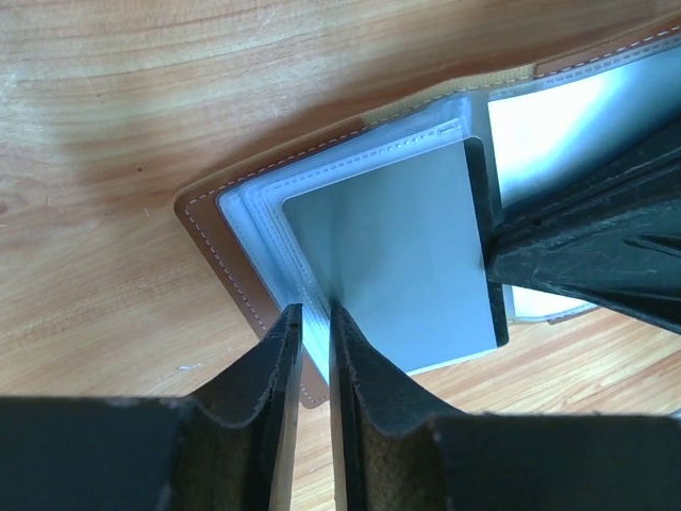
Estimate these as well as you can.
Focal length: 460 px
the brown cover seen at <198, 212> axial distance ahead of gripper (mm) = 13
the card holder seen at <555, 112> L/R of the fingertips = right
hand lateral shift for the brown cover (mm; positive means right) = -33
